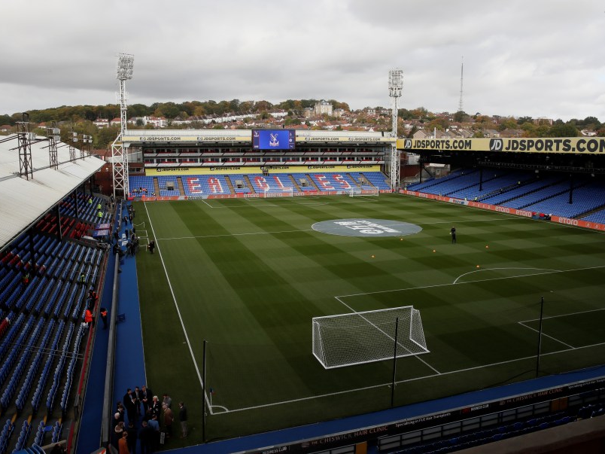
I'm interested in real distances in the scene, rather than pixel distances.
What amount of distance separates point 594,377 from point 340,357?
7.95m

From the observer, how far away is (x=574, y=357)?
1697 cm

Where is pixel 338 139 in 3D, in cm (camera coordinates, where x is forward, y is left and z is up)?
(7393, -537, 1312)

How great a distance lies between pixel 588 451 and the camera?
210 centimetres

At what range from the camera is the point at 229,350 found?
687 inches

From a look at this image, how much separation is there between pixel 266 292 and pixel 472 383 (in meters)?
11.2

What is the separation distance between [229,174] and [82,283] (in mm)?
48241

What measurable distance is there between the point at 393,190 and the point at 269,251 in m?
41.9

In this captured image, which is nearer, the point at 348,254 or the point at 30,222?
the point at 30,222

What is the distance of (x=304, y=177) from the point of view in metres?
72.6

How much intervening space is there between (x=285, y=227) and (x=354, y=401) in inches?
1093

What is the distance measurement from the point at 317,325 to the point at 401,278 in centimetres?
955

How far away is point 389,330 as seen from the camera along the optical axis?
62.0 ft

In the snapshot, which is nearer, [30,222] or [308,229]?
[30,222]

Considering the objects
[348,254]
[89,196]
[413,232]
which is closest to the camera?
[348,254]

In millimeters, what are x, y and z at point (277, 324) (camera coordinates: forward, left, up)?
(19814, 1016, -3939)

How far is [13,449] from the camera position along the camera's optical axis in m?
11.5

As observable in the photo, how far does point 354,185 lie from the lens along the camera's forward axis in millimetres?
71676

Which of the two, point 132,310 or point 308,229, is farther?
point 308,229

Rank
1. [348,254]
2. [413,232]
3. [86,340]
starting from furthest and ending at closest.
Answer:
[413,232] → [348,254] → [86,340]

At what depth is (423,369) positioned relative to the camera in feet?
53.6

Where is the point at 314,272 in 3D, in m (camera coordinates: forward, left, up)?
(27.30, -0.69, -2.50)

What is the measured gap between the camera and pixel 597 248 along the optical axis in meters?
33.2
